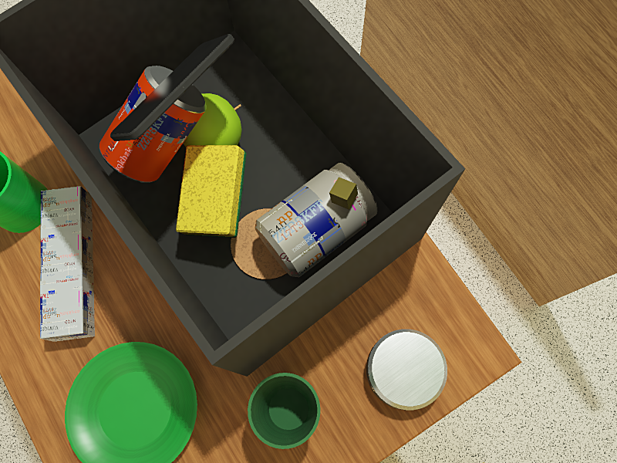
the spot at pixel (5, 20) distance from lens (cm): 54.1
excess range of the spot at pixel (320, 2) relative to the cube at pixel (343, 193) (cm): 98.6
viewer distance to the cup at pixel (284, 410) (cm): 64.5
